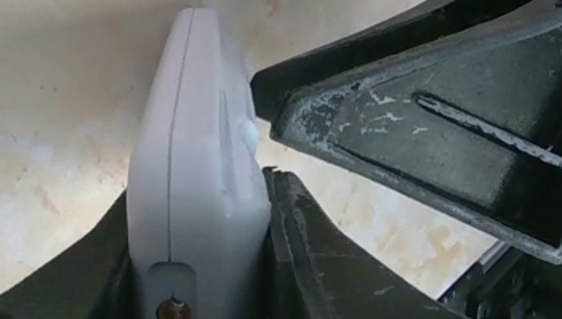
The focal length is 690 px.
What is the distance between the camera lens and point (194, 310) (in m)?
0.099

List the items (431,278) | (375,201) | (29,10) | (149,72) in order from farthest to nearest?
(431,278) → (375,201) → (149,72) → (29,10)

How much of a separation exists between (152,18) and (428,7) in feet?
0.277

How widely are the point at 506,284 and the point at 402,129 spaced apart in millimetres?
343

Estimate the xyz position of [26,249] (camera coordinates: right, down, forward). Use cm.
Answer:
(-7.1, 2.5, 19.0)

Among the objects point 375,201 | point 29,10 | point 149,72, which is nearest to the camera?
point 29,10

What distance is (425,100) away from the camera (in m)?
0.180

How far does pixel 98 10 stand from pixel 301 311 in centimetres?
12.6

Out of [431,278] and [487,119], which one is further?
[431,278]

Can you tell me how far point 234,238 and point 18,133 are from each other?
10.4 centimetres

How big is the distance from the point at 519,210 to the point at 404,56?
54 millimetres

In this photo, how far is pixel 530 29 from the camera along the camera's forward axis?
174mm

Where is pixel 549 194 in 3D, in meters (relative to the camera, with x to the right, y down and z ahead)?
(0.070, 0.009, 0.191)

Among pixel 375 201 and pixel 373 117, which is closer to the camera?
pixel 373 117

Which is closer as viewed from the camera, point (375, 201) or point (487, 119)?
point (487, 119)

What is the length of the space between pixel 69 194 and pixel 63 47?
0.142 feet

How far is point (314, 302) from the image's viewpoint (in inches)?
3.51

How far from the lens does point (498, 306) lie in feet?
1.593

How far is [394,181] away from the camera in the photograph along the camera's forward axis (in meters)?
0.182

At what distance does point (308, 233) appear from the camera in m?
0.117

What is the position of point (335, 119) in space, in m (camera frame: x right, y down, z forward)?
(0.013, -0.010, 0.175)

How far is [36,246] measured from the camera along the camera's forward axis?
192 millimetres

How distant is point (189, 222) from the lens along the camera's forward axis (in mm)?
95
